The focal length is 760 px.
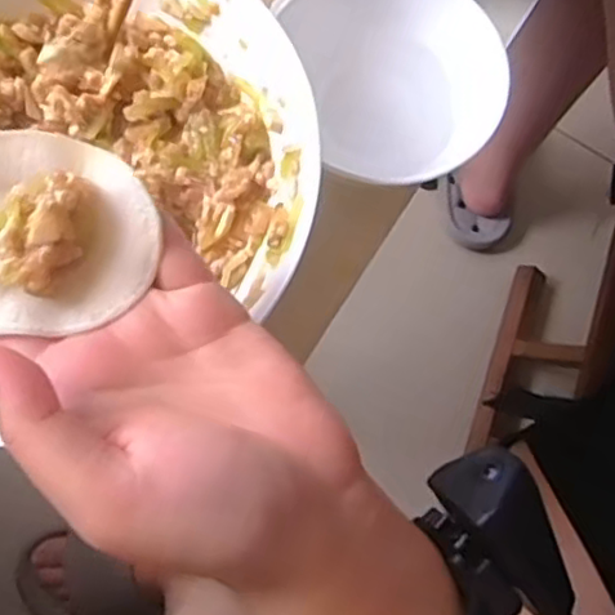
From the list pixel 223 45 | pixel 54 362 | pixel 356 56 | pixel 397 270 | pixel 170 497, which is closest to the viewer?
pixel 170 497

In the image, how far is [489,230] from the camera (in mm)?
916

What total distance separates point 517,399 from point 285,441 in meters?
0.406

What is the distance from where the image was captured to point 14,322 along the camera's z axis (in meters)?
0.223

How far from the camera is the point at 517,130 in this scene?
0.800m

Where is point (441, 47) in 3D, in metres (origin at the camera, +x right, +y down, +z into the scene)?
(0.065, -0.127, 0.365)

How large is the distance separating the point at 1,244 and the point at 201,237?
10.6 cm

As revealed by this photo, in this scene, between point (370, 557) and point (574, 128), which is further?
point (574, 128)

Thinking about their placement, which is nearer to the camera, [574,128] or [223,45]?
[223,45]

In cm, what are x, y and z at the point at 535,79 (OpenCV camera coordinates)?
(22.9, -23.1, 76.4)

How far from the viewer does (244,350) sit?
23.9 cm

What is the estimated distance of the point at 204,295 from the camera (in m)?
0.244

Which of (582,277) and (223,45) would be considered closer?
(223,45)

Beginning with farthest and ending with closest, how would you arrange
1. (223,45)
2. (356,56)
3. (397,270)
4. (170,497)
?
(397,270) → (356,56) → (223,45) → (170,497)

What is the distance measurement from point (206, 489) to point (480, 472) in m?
0.124

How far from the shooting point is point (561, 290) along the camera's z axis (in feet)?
2.970

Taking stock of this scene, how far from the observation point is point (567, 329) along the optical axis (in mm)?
887

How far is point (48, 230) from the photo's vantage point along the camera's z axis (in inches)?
8.99

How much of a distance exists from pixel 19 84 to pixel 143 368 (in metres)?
0.169

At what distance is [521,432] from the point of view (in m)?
0.536

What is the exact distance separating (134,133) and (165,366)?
141mm

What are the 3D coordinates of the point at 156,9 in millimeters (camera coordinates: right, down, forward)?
(-69, -137, 339)
